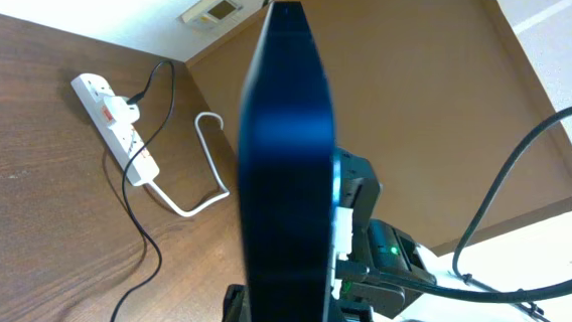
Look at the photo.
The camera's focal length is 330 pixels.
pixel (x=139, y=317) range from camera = 45.2 centimeters
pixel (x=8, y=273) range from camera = 34.2 centimeters
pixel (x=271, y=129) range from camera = 4.5 centimeters
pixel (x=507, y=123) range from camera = 78.1 centimeters
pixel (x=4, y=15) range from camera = 49.9 centimeters
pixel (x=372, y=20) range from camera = 85.0 centimeters
